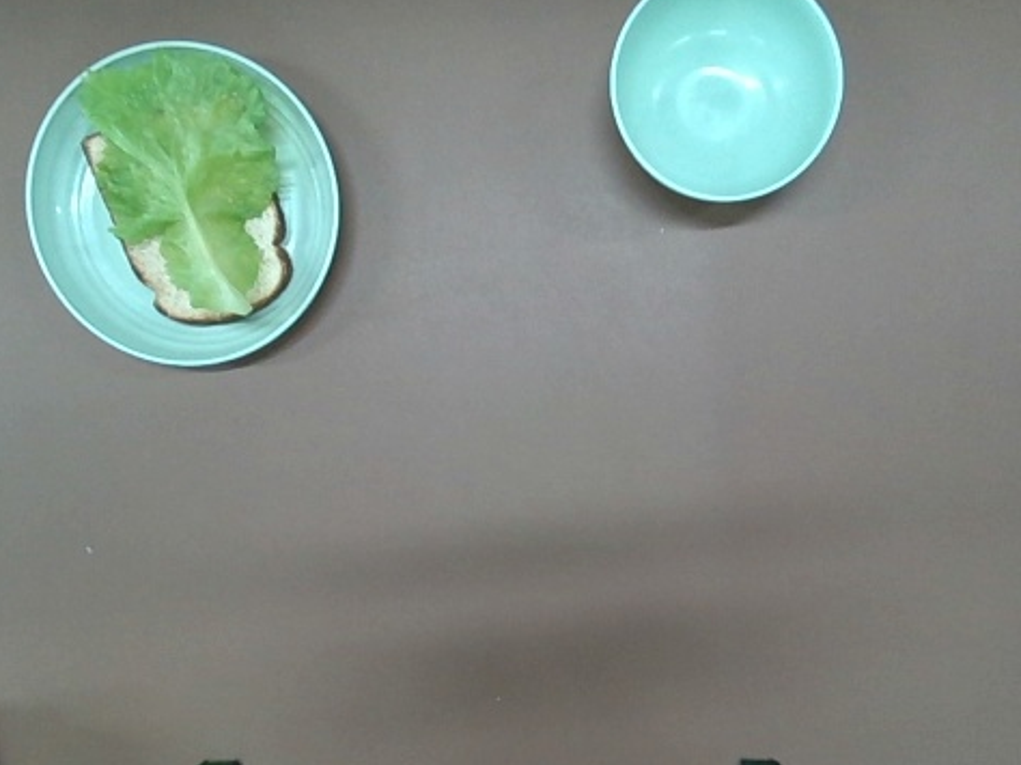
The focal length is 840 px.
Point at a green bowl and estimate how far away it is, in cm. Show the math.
Pixel: (726, 67)
Edges: (610, 81), (843, 81)
Size in pixels = 843 - 610 = 233 px
Actual size ~ 13.5 cm
Distance from the camera = focal length * actual size / size in pixels = 840 * 13.5 / 233 = 48.7 cm
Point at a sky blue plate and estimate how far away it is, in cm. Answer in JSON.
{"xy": [80, 259], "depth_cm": 53.7}
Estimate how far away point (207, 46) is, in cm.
51.4
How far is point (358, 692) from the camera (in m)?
0.581
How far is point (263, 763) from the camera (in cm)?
58.9
